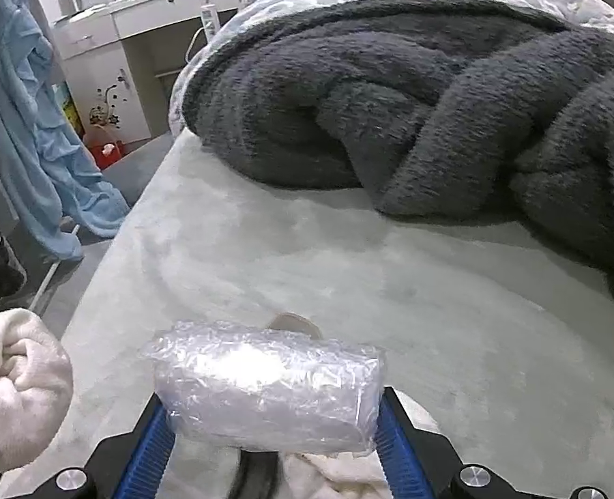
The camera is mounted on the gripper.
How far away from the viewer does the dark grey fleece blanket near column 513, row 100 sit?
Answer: 24.6 centimetres
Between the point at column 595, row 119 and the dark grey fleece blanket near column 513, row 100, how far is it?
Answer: 6.8 centimetres
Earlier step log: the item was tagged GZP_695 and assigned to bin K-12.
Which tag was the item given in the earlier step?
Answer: The item was tagged GZP_695.
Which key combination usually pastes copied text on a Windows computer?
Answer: Ctrl+V
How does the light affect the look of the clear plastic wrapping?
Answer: It makes a bright, shiny glare on the plastic.
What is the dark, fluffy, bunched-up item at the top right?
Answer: A dark grey blanket
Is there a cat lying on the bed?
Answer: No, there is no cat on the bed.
